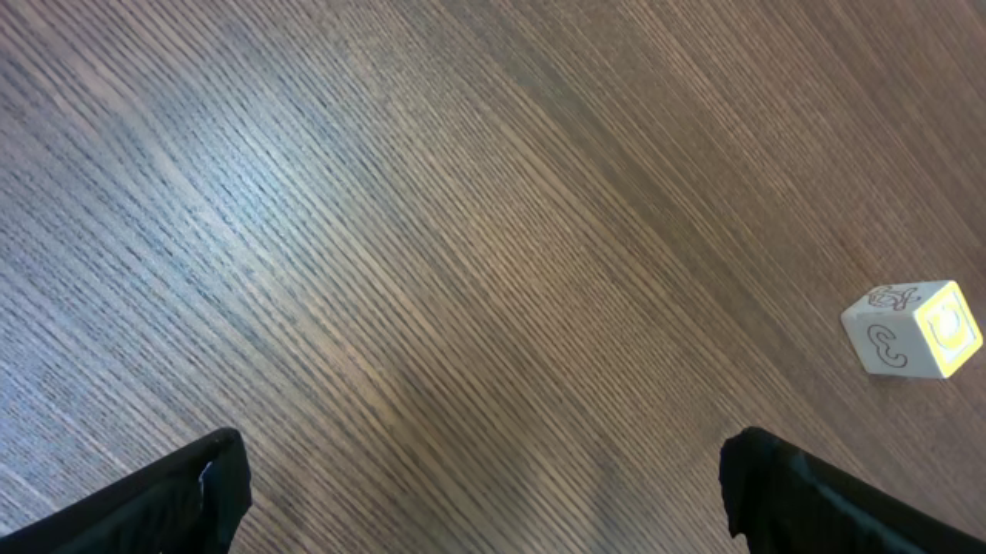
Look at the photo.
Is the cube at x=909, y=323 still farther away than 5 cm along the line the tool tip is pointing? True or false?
True
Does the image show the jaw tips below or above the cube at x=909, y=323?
Below
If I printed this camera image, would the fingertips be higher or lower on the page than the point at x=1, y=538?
Higher
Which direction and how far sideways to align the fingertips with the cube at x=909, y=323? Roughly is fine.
6 in to the right
